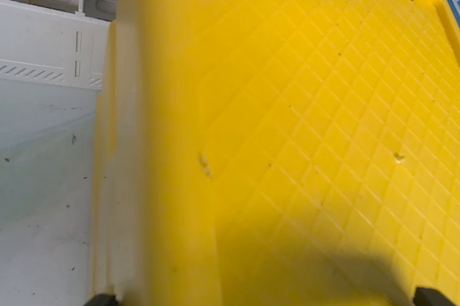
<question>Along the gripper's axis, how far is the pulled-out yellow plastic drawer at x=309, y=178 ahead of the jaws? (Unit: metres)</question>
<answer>0.011</answer>
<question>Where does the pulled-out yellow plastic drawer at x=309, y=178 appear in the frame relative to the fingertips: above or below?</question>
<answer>above</answer>
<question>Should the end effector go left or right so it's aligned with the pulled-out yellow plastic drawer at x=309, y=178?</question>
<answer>right</answer>
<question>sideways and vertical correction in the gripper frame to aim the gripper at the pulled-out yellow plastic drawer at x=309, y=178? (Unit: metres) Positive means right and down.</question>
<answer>[0.013, -0.033]</answer>
